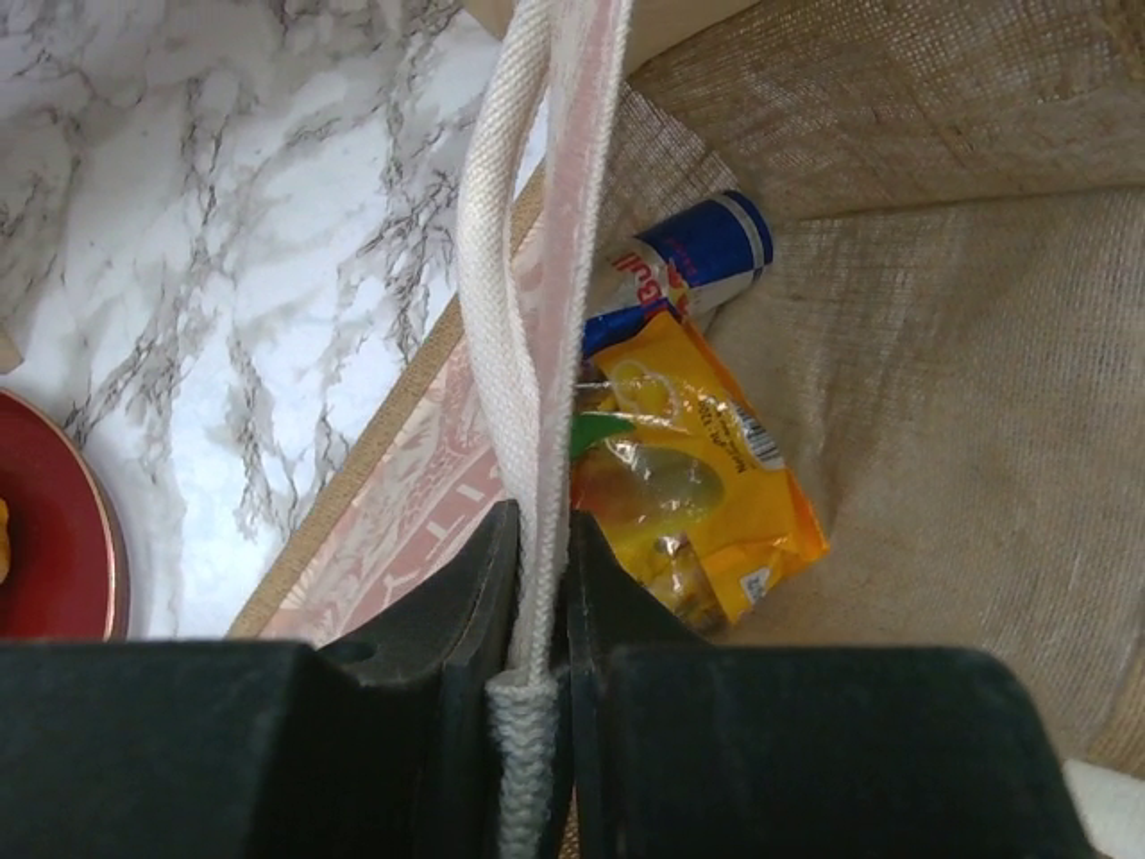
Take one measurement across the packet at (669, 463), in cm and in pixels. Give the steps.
Physical size ≈ 12.4 cm
Opposite edges: (591, 360), (766, 590)
Size in the image = sqrt((766 - 591)^2 + (590 - 360)^2) = 289 px
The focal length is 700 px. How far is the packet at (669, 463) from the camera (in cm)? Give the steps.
Depth = focal length * physical size / size in the image = 700 * 12.4 / 289 = 30.0 cm
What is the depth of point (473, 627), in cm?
8.6
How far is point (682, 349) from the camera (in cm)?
32.1
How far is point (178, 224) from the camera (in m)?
0.451
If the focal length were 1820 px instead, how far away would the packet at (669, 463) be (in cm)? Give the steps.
Depth = focal length * physical size / size in the image = 1820 * 12.4 / 289 = 78.1 cm
